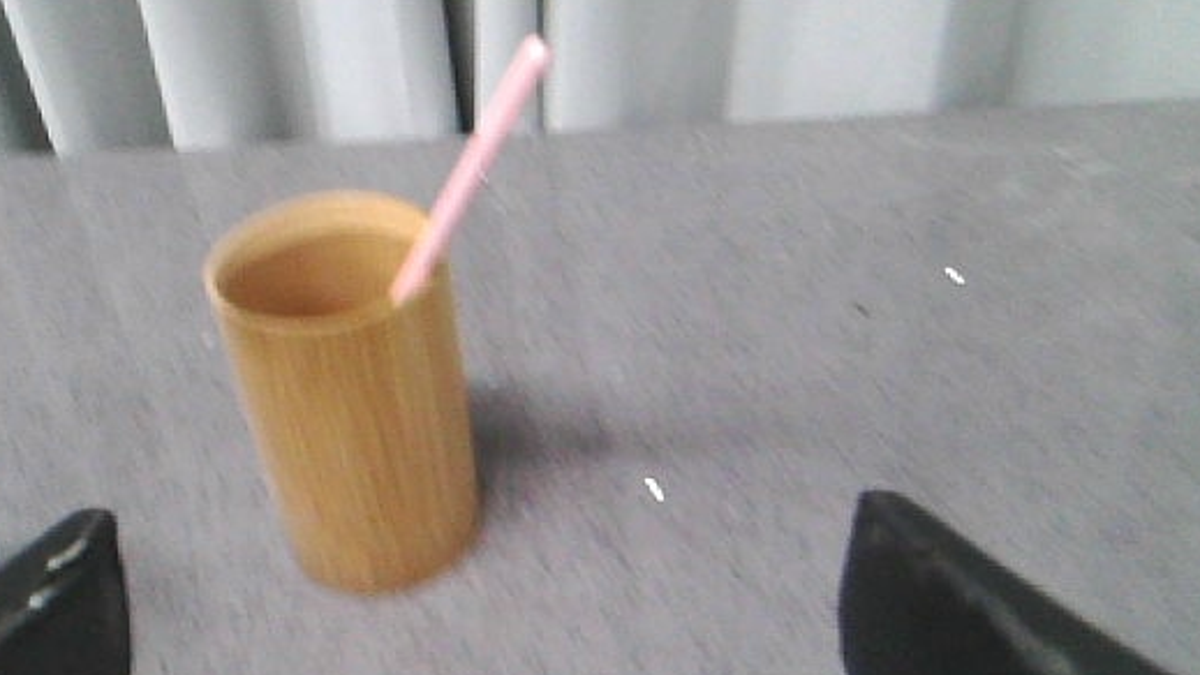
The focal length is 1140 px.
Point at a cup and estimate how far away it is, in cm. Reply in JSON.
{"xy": [352, 382], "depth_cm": 37.0}
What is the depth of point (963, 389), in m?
0.496
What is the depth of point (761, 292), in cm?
56.5
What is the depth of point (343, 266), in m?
0.426
